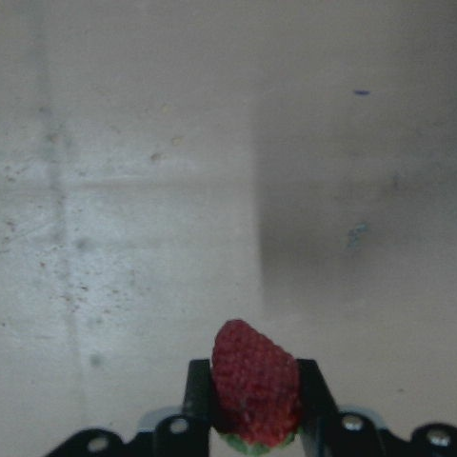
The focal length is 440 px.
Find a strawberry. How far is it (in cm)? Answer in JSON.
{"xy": [254, 373], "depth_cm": 13.3}
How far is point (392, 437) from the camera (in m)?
0.12
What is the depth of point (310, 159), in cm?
18.9
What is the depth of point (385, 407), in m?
0.21
